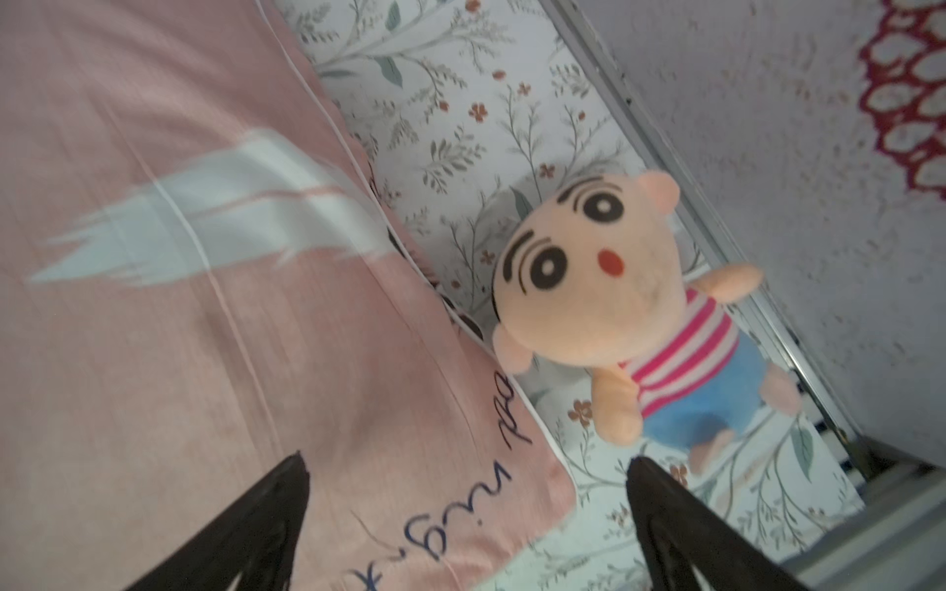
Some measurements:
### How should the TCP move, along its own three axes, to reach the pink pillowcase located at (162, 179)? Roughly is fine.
The gripper should go 12 cm left, 7 cm up and 7 cm forward.

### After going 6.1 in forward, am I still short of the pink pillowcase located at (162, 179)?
no

